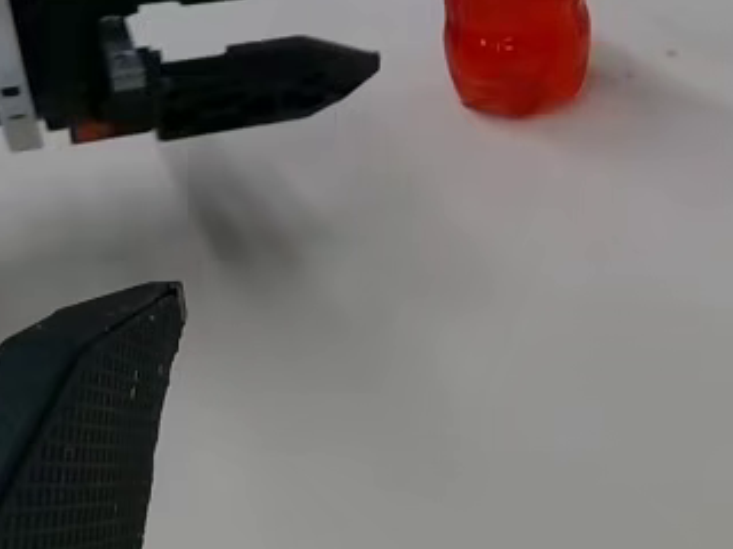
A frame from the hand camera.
1. How far off is the spot at pixel x=8, y=520 from whoever took this picture?
(a) 1.9 centimeters
(b) 6.3 centimeters
(c) 11.4 centimeters
(d) 3.4 centimeters
b
2. How far off is the spot at pixel x=418, y=257 from whoever took this picture?
(a) 56.1 centimeters
(b) 32.2 centimeters
b
3. How far off is the spot at pixel x=571, y=291 from whoever took this picture?
(a) 29.8 centimeters
(b) 43.6 centimeters
a
4. How far off is the spot at pixel x=569, y=26 from whoever took this picture?
(a) 19.7 centimeters
(b) 36.5 centimeters
b
5. How far off is the spot at pixel x=58, y=538 from whoever took this picture?
(a) 7.0 centimeters
(b) 4.6 centimeters
(c) 10.6 centimeters
a
